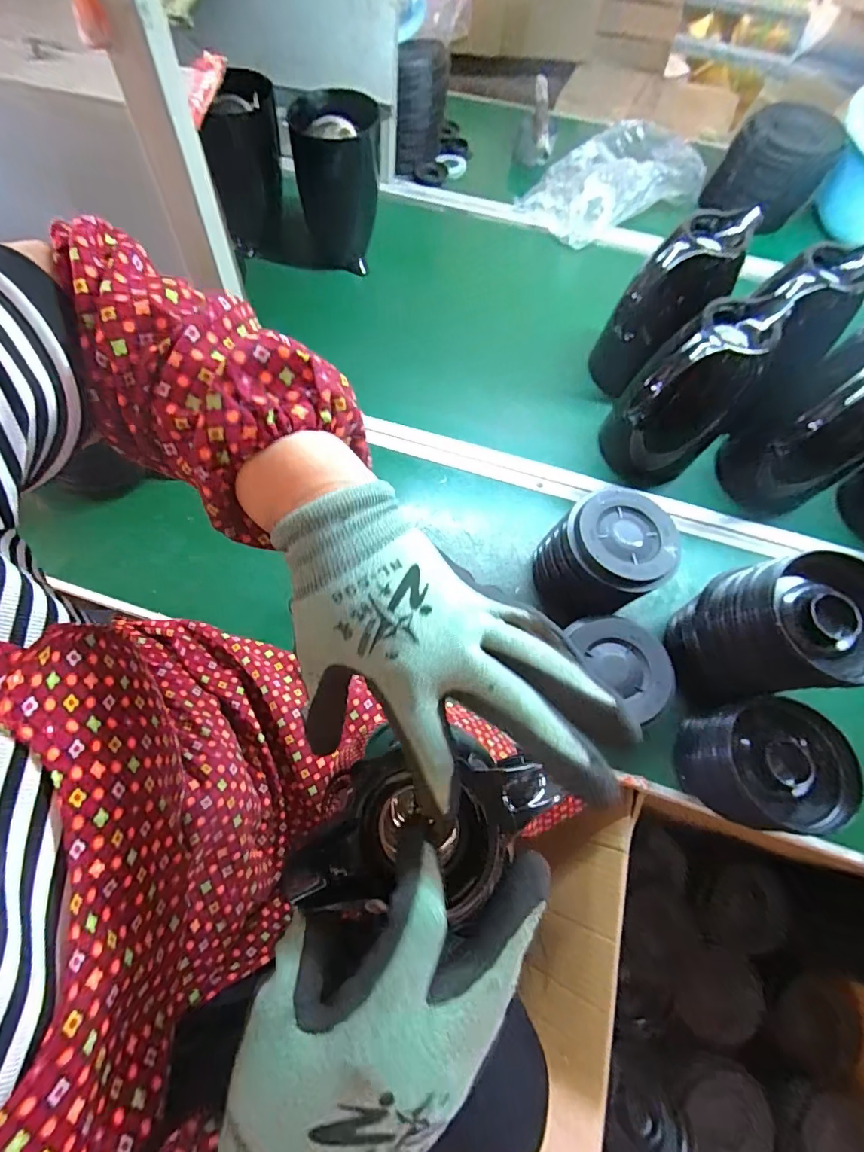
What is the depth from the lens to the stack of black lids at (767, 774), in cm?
47.7
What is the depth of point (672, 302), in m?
0.584
